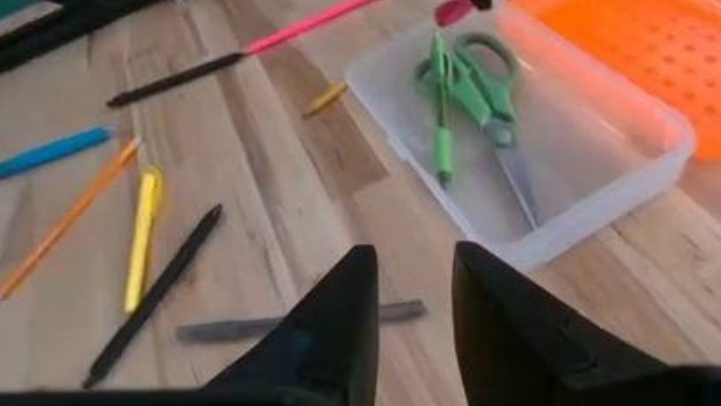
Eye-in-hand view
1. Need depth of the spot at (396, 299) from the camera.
around 32.8 cm
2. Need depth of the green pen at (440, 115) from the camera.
around 39.7 cm
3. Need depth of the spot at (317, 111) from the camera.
around 45.9 cm
